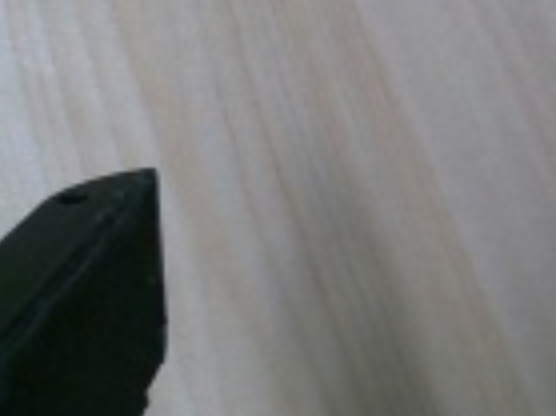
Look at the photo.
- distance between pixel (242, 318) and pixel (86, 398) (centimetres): 6
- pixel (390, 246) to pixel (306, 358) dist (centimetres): 2
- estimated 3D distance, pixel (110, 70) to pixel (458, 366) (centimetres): 8
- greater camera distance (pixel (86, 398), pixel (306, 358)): pixel (306, 358)
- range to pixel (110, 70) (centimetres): 15
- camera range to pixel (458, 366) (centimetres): 14
